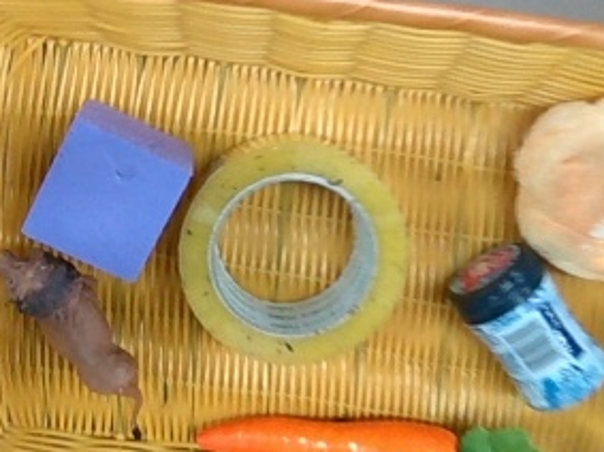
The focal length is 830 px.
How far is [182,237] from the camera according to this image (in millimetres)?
393

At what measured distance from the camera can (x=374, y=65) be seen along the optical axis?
0.42 m

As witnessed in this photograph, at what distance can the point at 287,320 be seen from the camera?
1.403 ft

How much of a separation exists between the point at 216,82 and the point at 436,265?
0.15 metres

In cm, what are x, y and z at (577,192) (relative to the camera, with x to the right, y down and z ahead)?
(13.0, -1.6, 40.9)

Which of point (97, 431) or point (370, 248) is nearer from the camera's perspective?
point (370, 248)

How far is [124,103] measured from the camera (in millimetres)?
422

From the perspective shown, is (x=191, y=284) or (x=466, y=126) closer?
(x=191, y=284)

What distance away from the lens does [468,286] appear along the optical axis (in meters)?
0.44

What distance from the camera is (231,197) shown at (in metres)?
0.39

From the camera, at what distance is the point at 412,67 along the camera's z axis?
0.41 m

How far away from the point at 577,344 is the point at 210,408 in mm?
196

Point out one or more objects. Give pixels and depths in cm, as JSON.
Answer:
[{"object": "carrot", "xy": [348, 450], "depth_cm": 44.8}, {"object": "tape", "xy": [293, 250], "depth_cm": 45.2}, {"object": "small can", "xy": [530, 327], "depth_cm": 42.5}, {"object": "purple block", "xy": [112, 190], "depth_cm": 37.3}]

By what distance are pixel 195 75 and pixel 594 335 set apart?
0.25 m

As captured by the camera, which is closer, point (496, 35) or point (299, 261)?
point (496, 35)

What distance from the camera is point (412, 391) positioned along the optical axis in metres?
0.47

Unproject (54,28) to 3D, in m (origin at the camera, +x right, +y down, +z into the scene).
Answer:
(-0.120, -0.096, 0.392)

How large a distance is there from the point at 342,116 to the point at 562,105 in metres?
0.11
